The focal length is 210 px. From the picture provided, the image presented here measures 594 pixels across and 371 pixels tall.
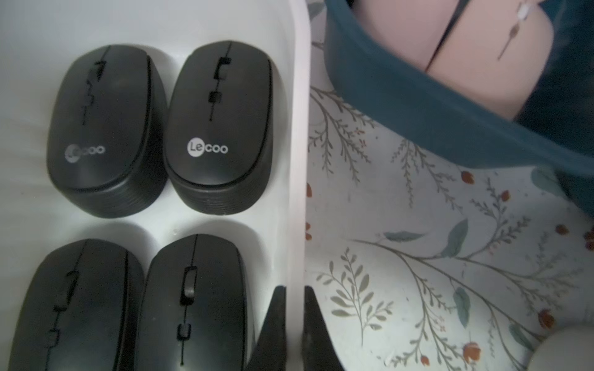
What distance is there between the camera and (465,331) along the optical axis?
0.134m

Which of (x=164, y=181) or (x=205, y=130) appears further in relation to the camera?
(x=164, y=181)

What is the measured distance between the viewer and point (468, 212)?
140 millimetres

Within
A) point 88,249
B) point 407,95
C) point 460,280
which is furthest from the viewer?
point 460,280

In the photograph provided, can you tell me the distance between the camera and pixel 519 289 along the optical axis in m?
0.136

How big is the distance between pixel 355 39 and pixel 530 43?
12.5cm

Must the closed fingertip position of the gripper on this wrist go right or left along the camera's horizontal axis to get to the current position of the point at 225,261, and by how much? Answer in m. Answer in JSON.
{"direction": "left", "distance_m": 0.039}

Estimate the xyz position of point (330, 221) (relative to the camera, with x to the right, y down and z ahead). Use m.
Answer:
(0.024, 0.024, 0.139)

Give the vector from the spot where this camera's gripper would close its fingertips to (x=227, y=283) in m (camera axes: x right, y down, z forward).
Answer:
(-0.036, 0.000, 0.016)

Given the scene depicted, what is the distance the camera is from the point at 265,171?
12.1 centimetres

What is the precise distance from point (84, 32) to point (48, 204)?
101 millimetres

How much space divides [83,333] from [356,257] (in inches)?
5.78

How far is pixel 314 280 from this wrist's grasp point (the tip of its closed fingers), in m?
0.043

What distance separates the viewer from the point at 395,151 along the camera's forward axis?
143 millimetres

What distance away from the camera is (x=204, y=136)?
10.7 cm

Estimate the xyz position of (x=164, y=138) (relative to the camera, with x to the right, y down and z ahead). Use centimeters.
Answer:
(-6.8, -2.2, 10.9)

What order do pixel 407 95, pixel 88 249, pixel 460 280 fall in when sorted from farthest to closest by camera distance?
pixel 460 280, pixel 88 249, pixel 407 95

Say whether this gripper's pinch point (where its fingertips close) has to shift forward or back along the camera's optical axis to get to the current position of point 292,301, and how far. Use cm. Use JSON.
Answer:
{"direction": "back", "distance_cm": 2.5}

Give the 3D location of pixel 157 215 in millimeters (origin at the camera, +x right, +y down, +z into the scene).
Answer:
(-88, 20, 134)

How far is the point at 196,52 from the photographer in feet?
0.399

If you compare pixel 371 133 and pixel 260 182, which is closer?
pixel 260 182

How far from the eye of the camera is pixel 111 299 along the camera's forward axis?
0.106 m

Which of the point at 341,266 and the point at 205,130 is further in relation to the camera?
the point at 341,266

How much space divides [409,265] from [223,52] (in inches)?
6.69

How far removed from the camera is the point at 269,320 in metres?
0.074

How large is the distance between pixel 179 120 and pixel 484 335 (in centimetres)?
22.2

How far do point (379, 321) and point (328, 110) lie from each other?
134mm
